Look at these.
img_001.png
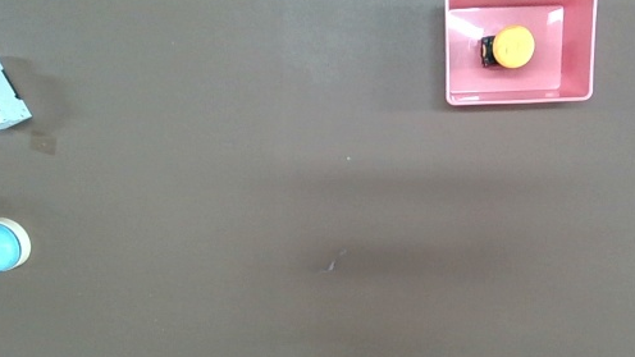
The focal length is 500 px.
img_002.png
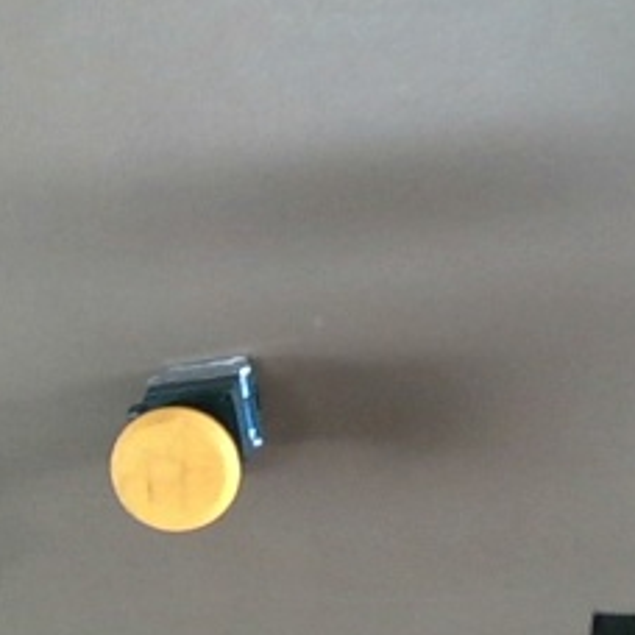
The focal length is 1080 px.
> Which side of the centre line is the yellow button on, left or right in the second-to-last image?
right
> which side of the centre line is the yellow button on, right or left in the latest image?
left
